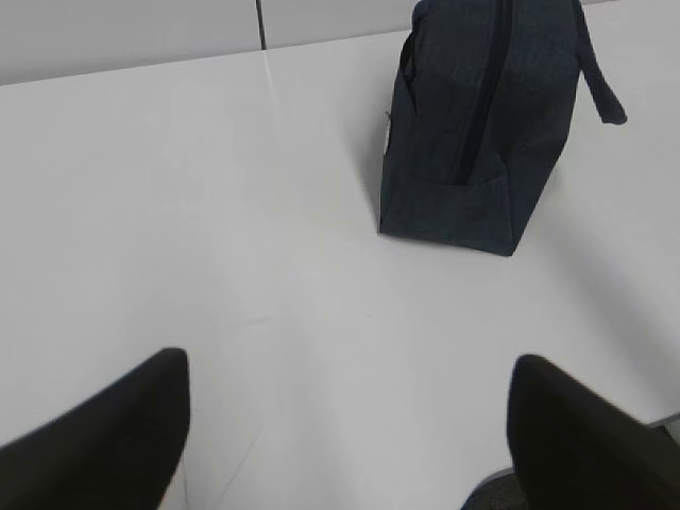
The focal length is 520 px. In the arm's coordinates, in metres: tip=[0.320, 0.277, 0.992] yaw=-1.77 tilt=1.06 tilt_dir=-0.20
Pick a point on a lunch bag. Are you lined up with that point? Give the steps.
Lunch bag: at (478, 117)
Going straight down, the gripper lands: below the picture
Gap right in the picture: about 0.089 m
Gap up in the picture: about 0.240 m
Picture right, in the arm's axes = (cos(yaw), sin(yaw)) = (cos(-1.77), sin(-1.77)) = (-0.198, -0.980)
Picture up, in the arm's axes = (-sin(yaw), cos(yaw)) = (0.980, -0.198)
Move = gap right * picture right + gap up * picture up = 0.089 * (-0.198, -0.980) + 0.240 * (0.980, -0.198) = (0.218, -0.135) m
Goal = tip + move = (0.320, 0.277) + (0.218, -0.135) = (0.538, 0.142) m
Length of the move = sqrt(0.218^2 + (-0.135)^2) = 0.256 m
Lined up (within 0.02 m)? 0.256 >= 0.02, so no
